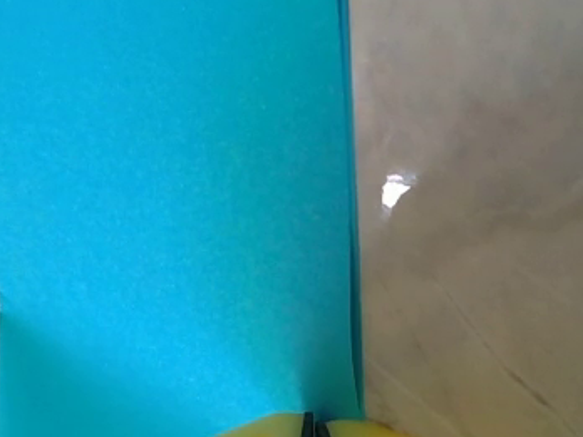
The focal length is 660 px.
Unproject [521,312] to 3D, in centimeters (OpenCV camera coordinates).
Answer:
(2.1, 0.9, 6.1)

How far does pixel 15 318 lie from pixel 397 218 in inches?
4.39

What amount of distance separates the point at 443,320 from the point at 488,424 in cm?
1.3

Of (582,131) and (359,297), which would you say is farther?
(359,297)

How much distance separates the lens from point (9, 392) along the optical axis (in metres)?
0.166

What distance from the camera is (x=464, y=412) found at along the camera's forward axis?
0.238 feet

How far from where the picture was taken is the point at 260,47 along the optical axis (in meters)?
0.064

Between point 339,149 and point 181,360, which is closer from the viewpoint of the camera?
point 339,149

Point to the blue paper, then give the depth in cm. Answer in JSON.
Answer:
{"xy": [154, 96], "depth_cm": 7.8}

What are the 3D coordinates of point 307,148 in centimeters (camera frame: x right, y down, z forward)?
(0.2, -0.7, 6.7)

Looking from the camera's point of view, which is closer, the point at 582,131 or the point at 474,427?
the point at 582,131

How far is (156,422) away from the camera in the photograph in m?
0.125

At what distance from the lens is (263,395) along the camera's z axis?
95mm

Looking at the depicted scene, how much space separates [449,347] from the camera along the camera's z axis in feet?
0.227

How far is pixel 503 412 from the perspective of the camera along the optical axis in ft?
0.225

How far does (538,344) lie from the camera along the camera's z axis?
6.1 cm

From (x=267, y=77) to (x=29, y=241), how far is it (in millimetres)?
77
